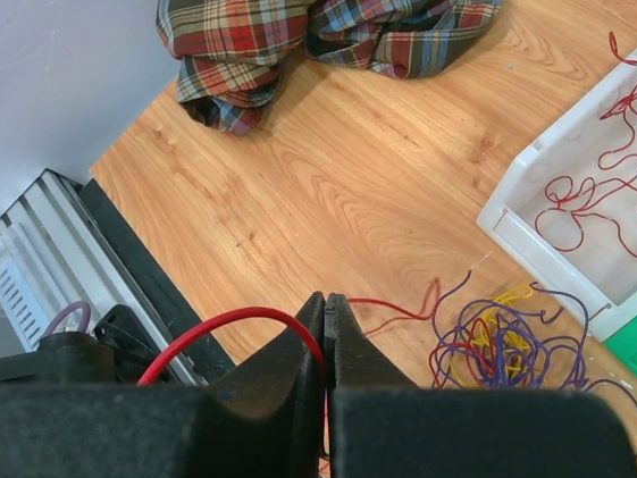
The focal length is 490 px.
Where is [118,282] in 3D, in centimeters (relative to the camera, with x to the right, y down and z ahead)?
(-20.2, 4.4, 50.9)

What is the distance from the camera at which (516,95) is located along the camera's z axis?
40.8 cm

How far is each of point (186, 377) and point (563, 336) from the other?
32.2 centimetres

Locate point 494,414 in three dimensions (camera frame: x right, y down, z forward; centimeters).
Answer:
(1.2, 1.2, 3.2)

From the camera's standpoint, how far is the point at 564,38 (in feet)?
1.33

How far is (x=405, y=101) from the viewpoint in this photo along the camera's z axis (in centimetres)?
44.4

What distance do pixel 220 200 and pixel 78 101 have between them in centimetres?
21.5

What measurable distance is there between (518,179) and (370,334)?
0.17m

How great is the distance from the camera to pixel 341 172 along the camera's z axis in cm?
44.9

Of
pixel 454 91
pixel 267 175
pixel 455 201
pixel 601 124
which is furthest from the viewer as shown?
pixel 267 175

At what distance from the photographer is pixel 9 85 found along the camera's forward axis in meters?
0.50

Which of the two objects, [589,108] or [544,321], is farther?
[544,321]

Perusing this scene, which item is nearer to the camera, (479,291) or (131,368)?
(479,291)

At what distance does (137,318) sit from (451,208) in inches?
12.46

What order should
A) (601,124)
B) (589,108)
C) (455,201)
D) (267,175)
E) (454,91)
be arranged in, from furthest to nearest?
(267,175)
(454,91)
(455,201)
(601,124)
(589,108)

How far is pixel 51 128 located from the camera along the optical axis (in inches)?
21.99

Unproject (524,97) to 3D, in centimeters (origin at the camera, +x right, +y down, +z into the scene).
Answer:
(17.6, -12.1, 40.6)

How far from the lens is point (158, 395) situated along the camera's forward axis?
34mm

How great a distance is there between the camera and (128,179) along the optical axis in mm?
540

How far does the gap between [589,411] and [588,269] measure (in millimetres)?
367

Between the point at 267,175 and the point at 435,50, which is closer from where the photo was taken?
the point at 435,50

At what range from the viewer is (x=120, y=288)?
19.86 inches

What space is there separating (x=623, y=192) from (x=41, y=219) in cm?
58.6
